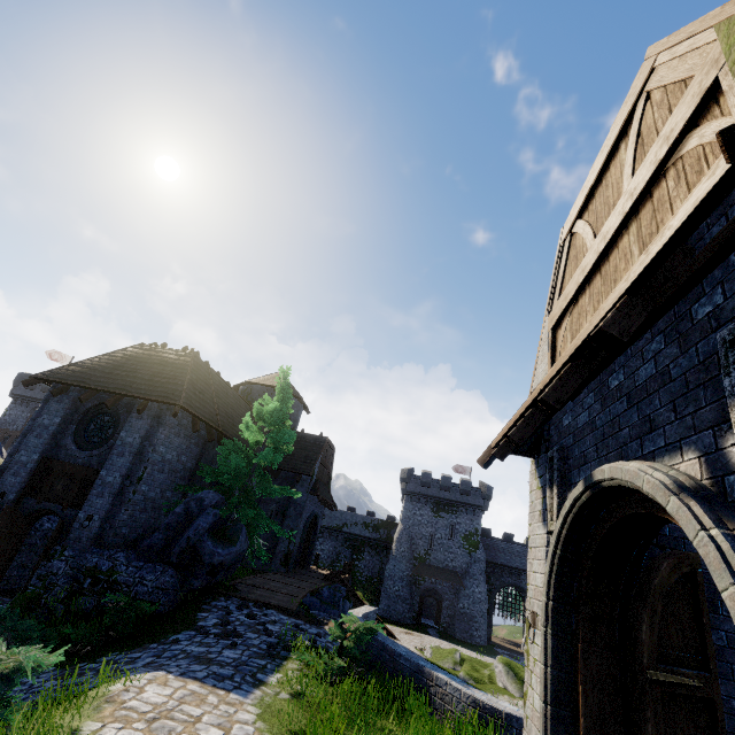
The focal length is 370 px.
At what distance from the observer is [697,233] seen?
330 centimetres

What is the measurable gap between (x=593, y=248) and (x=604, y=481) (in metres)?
3.60

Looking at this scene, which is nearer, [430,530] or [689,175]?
[689,175]

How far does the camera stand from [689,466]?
2.96 m

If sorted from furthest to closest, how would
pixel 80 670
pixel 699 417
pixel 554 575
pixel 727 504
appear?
pixel 80 670, pixel 554 575, pixel 699 417, pixel 727 504

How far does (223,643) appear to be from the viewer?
28.5 feet

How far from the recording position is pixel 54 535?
12406mm

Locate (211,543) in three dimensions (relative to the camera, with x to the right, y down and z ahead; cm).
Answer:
(-526, 595, 1241)

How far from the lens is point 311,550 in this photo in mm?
27094

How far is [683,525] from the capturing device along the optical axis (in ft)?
8.38

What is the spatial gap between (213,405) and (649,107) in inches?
701

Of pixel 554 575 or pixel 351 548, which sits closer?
pixel 554 575

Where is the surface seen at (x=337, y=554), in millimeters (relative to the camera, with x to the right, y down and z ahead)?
(-4022, 24661, 48562)

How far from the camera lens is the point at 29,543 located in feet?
45.6

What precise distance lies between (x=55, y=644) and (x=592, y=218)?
1549cm

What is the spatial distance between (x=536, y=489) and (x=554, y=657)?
248 cm

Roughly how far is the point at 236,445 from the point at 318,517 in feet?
45.7

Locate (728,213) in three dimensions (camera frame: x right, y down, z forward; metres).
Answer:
(2.91, -1.25, 2.96)

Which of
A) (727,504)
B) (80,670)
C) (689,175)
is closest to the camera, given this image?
(727,504)

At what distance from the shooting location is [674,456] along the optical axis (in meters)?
3.15

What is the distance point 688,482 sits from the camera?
281 centimetres

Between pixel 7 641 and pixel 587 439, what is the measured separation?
1334 centimetres

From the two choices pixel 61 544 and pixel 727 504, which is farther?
pixel 61 544
